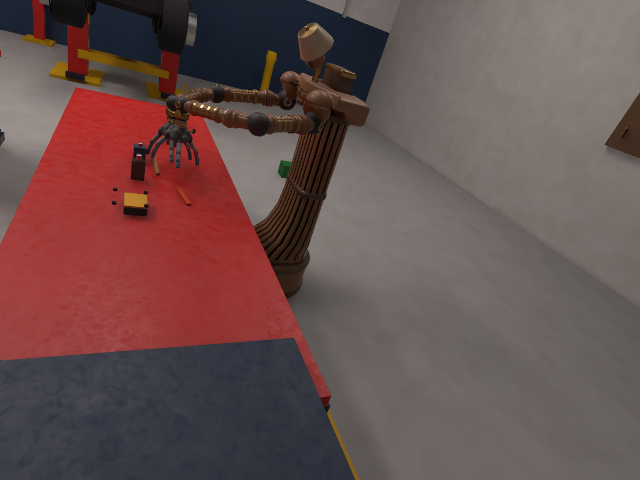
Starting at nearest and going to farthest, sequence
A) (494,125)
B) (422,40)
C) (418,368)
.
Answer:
(418,368)
(494,125)
(422,40)

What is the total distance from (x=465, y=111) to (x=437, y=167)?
1.21 meters

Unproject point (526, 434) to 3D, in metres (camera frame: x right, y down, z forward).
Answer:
(1.297, 1.222, 2.360)

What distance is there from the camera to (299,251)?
2.67 meters

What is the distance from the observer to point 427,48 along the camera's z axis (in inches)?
333.57

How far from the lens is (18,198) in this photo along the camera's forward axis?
2829mm

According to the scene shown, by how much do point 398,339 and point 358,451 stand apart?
1007 millimetres

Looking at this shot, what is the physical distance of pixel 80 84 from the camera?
5.63 meters

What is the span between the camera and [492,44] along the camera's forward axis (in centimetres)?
696.3

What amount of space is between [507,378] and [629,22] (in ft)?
17.59

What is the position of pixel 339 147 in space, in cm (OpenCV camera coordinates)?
(12.2, -57.8, 234.8)

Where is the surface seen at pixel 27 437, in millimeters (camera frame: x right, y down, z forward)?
(-551, 372, 708)

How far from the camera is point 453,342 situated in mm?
2954

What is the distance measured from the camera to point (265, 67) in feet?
27.80

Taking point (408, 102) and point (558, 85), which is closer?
point (558, 85)

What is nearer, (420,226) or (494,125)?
(420,226)

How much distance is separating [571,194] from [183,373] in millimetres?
6297

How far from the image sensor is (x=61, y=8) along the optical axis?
13.449 ft

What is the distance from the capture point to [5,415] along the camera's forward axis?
0.73 metres

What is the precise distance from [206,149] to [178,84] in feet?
19.81

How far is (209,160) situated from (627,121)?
5.54 meters

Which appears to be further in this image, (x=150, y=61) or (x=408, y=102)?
(x=408, y=102)

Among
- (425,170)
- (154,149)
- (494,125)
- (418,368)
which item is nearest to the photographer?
(154,149)
